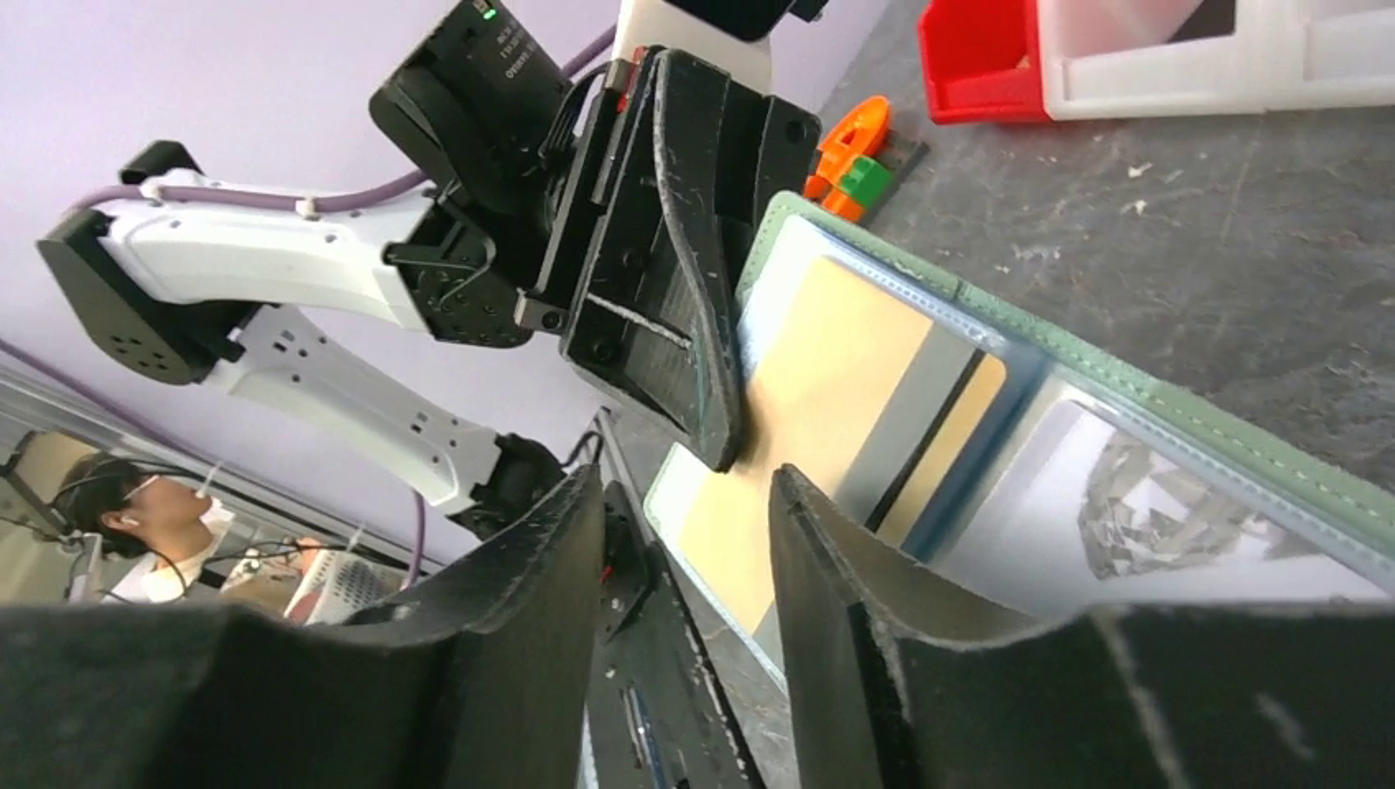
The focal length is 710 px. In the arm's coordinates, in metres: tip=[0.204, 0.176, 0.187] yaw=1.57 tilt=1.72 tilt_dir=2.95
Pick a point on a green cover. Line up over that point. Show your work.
Green cover: pixel (1339, 497)
Spot straight below the gripper: (1158, 743)
Error right in the picture ≈ 0.082 m
Error up in the picture ≈ -0.039 m, after correcting for the viewing angle (in raw pixels, the point is above the landing spot)
Picture right, in the arm's axes = (cos(yaw), sin(yaw)) = (cos(1.57), sin(1.57)) = (0.001, 1.000)
Picture up, in the arm's axes = (-sin(yaw), cos(yaw)) = (-1.000, 0.001)
Move = error right · picture right + error up · picture up = 0.082 · (0.001, 1.000) + (-0.039) · (-1.000, 0.001) = (0.039, 0.082) m
New position = tip + move = (0.204, 0.176) + (0.039, 0.082) = (0.243, 0.258) m
Length of the move = √(0.039² + 0.082²) = 0.091 m
Lined up before the move (within 0.02 m)? 0.091 ≥ 0.02, so no
